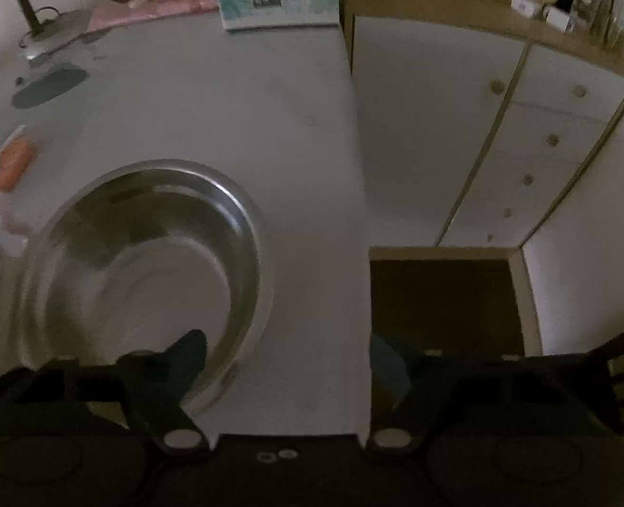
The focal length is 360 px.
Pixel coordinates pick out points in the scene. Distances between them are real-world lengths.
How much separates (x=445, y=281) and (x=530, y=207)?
36.0 centimetres

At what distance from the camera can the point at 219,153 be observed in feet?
1.027

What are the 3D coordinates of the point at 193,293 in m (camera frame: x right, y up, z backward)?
(-0.075, -0.026, -0.218)

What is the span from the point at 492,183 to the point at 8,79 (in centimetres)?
109.8

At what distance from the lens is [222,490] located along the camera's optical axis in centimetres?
4.3

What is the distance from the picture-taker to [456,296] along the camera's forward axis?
1.036m

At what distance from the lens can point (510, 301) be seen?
40.15 inches

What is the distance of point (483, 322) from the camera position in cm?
99.5

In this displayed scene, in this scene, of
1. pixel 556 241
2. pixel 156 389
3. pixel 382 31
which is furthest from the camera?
pixel 556 241

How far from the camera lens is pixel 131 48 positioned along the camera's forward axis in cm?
43.4

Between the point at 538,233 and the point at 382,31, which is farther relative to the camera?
the point at 538,233

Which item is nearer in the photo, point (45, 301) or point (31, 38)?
point (45, 301)

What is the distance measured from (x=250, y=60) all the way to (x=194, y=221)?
27.6 centimetres

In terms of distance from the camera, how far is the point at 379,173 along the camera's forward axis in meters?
0.740

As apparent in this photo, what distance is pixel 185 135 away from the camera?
12.92 inches

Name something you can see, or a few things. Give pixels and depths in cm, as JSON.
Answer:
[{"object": "drawer cabinet", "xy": [512, 120], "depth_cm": 57.2}, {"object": "large bowl", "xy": [144, 272], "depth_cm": 22.1}]

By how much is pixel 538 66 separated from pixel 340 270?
535mm

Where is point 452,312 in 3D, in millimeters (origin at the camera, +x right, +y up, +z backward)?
(430, -178, -1015)
